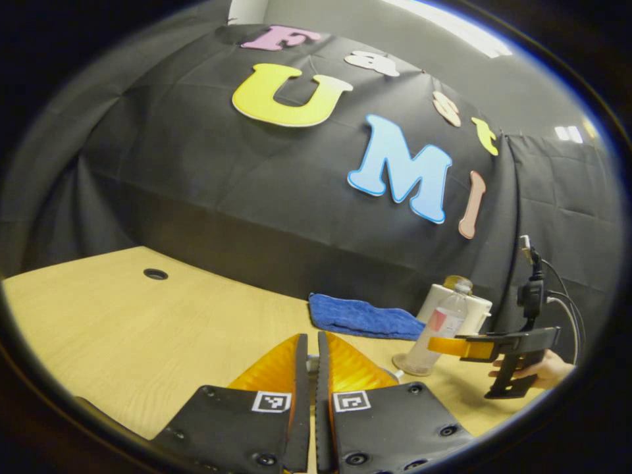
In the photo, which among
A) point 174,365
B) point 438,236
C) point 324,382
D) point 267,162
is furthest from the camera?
point 438,236

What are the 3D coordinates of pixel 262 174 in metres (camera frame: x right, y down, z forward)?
(-0.136, -0.184, 0.506)

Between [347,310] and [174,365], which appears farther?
[347,310]

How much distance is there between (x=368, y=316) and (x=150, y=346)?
1.549 feet

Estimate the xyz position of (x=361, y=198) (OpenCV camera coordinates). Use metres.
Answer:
(0.128, -0.124, 0.579)

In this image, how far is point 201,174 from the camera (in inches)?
18.23

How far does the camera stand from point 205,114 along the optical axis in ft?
1.420

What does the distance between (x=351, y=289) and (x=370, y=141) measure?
0.518m

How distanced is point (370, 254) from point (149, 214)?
2.123 feet

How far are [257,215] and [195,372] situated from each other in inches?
16.84

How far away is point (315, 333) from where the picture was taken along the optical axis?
0.377m

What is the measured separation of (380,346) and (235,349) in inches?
11.89

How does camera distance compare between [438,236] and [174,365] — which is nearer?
[174,365]

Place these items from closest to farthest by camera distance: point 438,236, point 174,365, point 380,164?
point 174,365, point 380,164, point 438,236

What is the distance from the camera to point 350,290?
1.973ft

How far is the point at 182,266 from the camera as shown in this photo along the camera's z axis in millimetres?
476

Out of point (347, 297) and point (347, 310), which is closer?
point (347, 310)

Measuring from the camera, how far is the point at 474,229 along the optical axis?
724 millimetres

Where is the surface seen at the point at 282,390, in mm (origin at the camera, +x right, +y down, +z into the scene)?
(-14, 75, 67)

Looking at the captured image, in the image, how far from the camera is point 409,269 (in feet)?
2.101

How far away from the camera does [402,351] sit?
37.0 centimetres

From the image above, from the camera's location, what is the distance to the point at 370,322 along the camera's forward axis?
0.453m

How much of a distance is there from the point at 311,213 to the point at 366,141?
313 mm
